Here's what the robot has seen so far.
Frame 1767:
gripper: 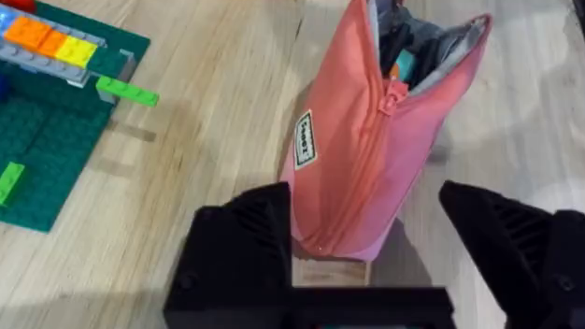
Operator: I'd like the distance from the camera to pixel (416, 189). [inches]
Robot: ~11.1 inches.
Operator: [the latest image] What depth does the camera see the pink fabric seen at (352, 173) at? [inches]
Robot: ~7.1 inches.
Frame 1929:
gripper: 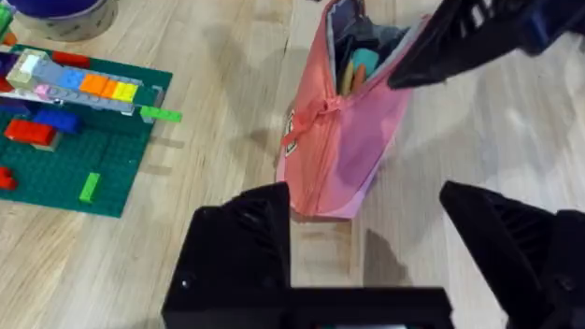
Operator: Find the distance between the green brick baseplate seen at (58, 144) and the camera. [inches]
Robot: ~11.8 inches.
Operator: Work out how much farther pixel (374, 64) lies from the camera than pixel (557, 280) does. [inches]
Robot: ~9.6 inches.
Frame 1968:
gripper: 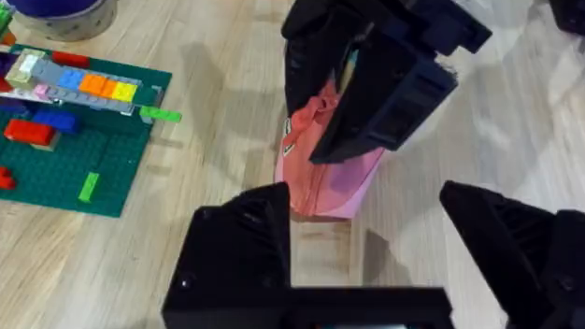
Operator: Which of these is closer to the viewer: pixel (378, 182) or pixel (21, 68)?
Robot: Pixel (21, 68).
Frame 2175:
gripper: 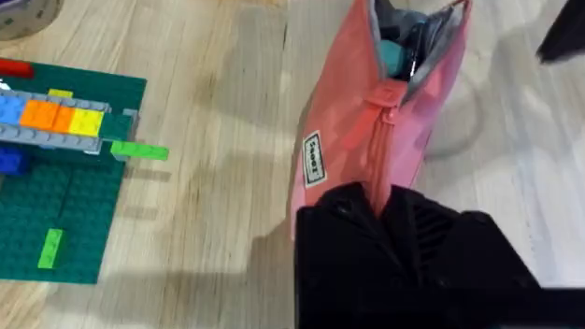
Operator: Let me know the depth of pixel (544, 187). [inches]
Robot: ~12.6 inches.
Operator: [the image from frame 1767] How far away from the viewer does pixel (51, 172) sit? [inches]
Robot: ~8.1 inches.
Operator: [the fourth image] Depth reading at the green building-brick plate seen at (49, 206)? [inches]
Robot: ~8.9 inches.
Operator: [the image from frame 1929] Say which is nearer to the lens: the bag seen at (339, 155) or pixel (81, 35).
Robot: The bag seen at (339, 155).
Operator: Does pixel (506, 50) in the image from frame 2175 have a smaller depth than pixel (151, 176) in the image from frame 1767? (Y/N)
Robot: N.
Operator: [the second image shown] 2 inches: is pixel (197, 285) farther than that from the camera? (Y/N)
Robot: Y.
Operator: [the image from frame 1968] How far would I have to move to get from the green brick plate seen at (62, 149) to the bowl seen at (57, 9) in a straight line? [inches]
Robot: ~5.6 inches.
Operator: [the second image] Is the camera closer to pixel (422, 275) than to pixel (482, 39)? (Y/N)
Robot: N.
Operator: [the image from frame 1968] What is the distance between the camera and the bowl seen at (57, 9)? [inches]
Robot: ~13.0 inches.
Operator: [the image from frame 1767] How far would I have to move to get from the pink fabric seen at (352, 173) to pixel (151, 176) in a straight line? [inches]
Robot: ~5.3 inches.
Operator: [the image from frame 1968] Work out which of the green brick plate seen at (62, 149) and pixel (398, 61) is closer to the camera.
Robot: Pixel (398, 61).
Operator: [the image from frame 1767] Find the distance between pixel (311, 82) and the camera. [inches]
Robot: ~11.8 inches.
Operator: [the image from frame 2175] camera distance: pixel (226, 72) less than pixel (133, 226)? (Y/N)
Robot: N.
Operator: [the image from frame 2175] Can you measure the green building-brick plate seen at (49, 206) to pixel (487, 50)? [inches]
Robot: ~16.9 inches.
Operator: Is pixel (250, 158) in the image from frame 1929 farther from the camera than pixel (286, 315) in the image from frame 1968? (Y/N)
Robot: Y.
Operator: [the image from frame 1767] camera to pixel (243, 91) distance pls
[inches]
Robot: ~10.9 inches.
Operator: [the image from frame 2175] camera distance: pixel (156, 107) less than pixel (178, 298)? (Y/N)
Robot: N.
